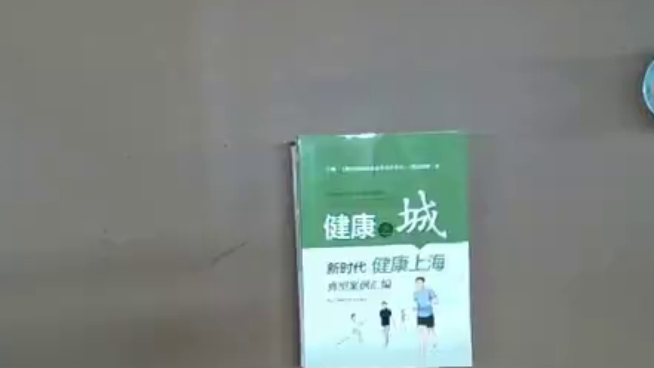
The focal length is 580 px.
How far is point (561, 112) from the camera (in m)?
0.63
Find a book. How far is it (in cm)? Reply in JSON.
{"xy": [380, 199], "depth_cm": 57.7}
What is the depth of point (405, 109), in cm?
62.2
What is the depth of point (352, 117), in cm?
61.8
